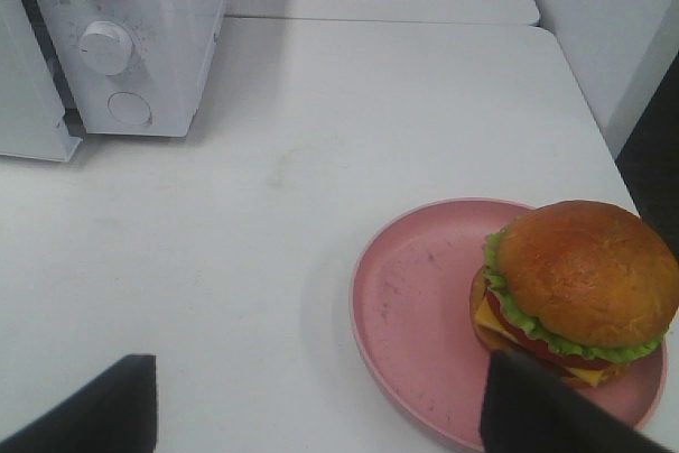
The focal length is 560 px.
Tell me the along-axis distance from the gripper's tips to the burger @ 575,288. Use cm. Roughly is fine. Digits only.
17
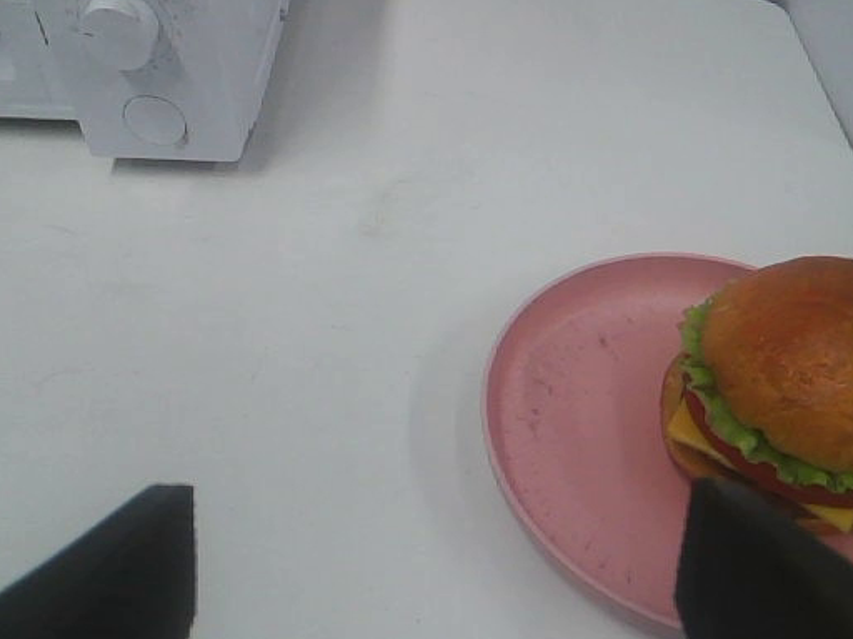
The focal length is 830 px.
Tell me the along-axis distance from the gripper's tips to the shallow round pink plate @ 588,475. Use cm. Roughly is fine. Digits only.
23
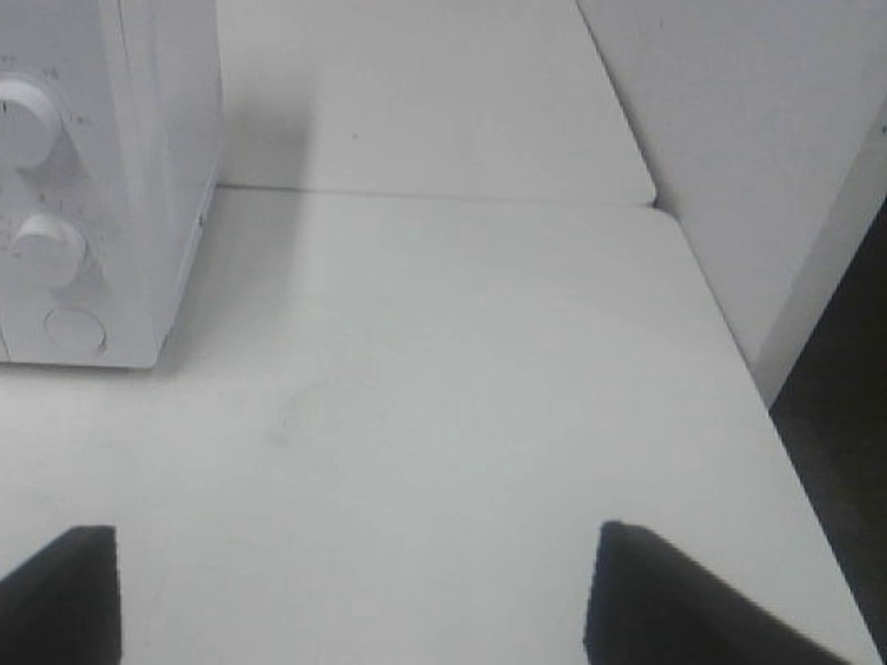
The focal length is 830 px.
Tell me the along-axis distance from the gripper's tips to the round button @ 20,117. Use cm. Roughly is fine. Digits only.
32
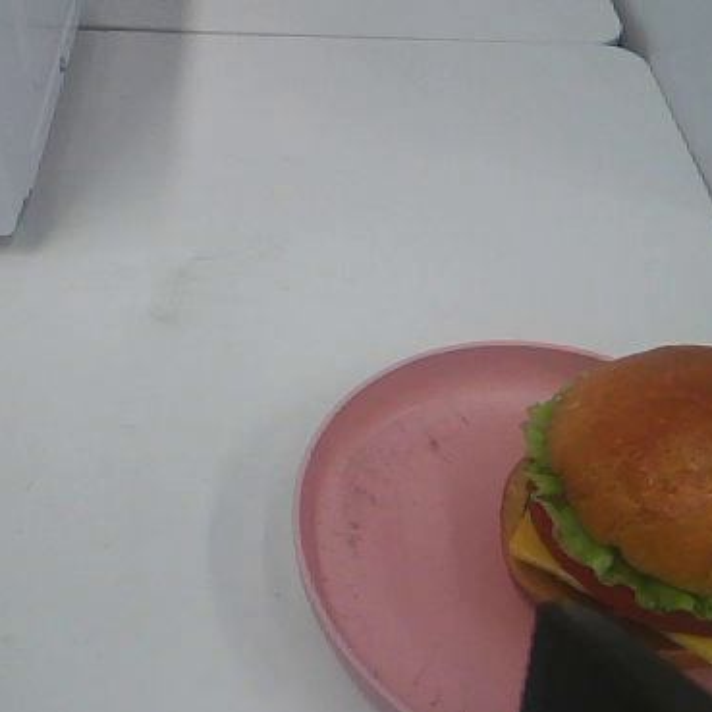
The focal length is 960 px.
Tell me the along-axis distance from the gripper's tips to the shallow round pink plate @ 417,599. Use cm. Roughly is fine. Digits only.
23
